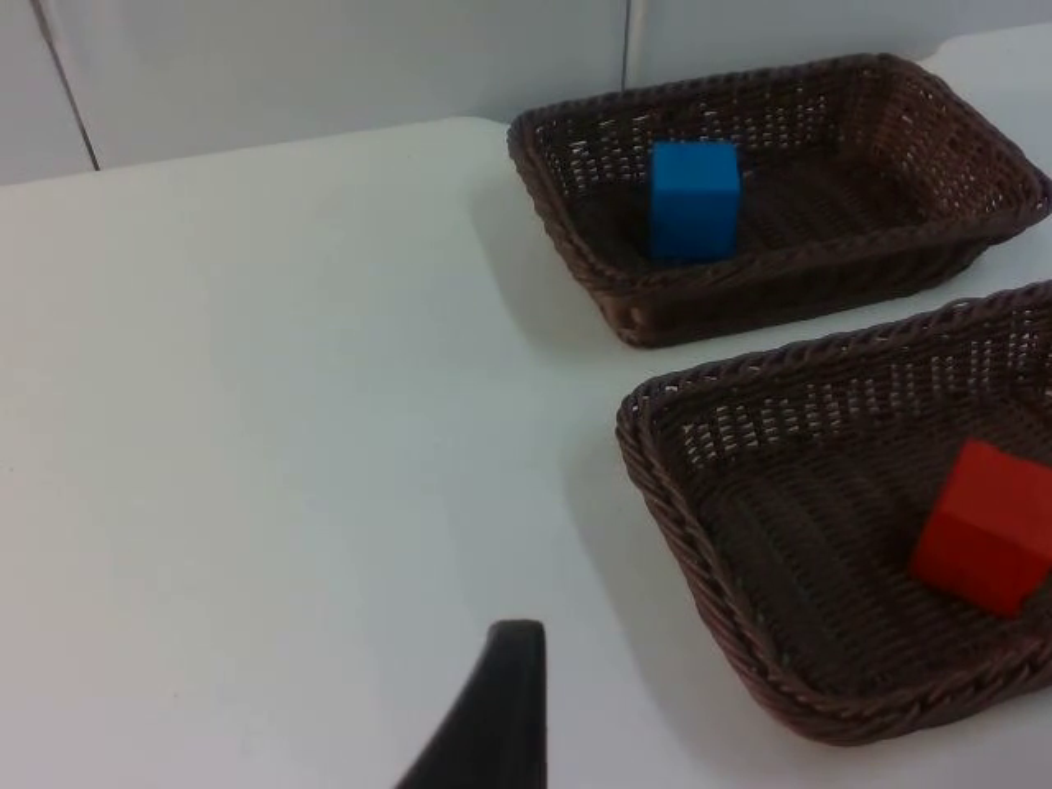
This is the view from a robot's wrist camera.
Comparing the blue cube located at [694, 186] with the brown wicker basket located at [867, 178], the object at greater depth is the brown wicker basket.
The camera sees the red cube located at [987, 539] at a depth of 42.8 cm.
